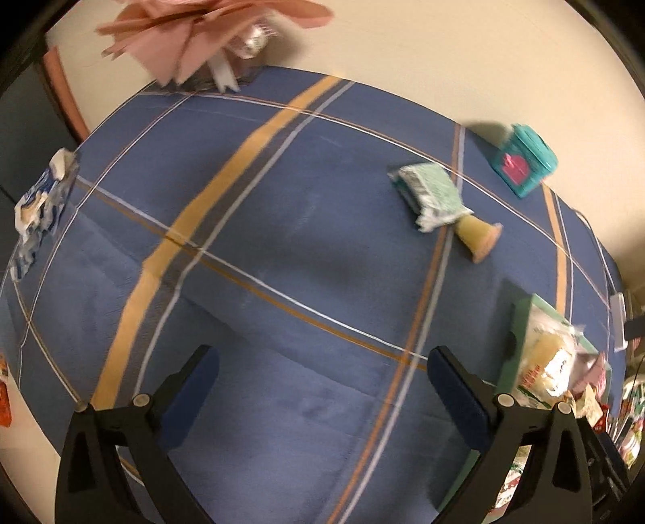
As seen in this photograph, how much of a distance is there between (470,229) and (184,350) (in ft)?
0.90

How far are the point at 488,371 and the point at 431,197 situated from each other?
6.75 inches

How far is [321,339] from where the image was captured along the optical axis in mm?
181

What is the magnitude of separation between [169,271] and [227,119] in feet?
0.71

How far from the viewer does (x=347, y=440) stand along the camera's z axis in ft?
0.51

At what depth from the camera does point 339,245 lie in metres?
0.21

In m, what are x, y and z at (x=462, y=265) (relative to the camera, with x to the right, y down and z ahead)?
(0.138, -0.011, 0.214)

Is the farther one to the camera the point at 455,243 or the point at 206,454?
the point at 455,243

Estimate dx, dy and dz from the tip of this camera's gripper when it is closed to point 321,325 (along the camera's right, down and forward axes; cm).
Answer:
(0.0, 0.2, 5.4)

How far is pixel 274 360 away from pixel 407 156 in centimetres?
26.0

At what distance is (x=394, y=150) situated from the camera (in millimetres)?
258

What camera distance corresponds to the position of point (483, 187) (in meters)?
0.26

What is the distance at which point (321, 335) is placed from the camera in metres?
0.18

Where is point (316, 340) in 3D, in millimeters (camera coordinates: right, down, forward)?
(-3, 48, 180)

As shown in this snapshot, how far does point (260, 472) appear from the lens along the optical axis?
0.455ft

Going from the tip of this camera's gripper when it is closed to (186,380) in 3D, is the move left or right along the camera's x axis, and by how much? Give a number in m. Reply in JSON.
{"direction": "left", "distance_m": 0.049}

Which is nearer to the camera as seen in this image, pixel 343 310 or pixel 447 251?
pixel 343 310

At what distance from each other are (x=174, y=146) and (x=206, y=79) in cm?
17.1

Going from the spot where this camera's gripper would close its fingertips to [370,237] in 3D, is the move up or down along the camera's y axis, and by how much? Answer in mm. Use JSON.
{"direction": "up", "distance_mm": 69}

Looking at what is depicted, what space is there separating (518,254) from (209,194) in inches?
13.77

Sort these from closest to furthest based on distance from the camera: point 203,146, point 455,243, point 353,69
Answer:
1. point 455,243
2. point 203,146
3. point 353,69

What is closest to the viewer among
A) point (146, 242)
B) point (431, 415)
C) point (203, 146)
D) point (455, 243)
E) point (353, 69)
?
point (431, 415)

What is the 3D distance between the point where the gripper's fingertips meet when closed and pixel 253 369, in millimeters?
70

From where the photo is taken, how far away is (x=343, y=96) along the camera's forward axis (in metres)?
0.30

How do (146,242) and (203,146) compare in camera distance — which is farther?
(203,146)

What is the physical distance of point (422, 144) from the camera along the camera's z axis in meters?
0.27

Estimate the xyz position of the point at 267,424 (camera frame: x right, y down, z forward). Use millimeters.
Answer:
(-39, 107, 155)
